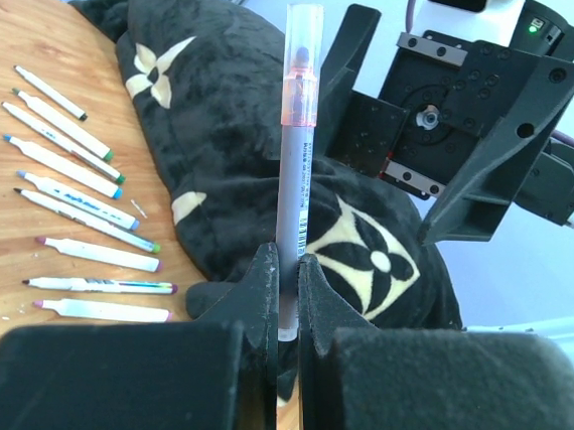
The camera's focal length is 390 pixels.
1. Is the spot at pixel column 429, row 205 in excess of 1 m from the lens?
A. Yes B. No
B.
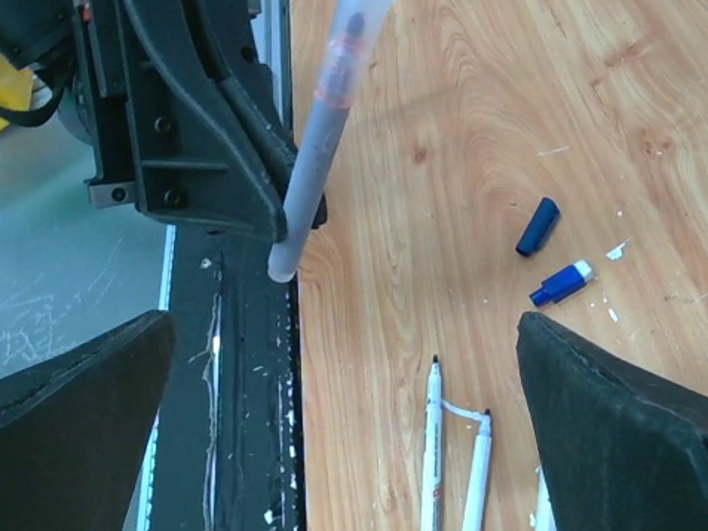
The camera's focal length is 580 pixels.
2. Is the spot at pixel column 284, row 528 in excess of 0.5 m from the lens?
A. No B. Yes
A.
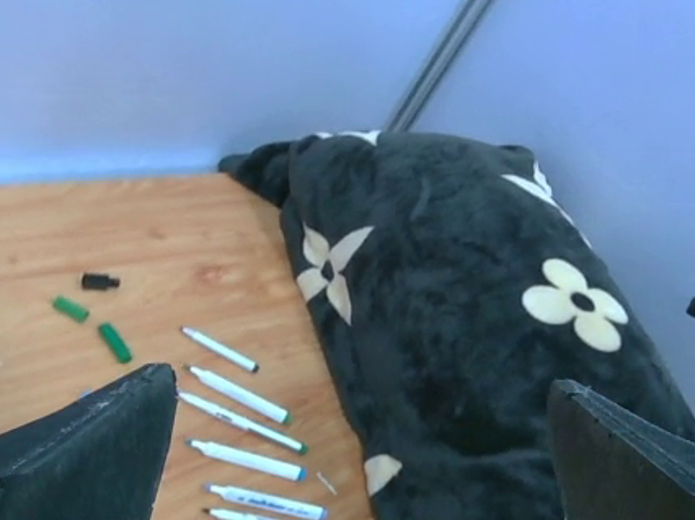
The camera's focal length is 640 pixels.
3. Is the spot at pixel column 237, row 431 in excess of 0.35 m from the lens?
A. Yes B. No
A.
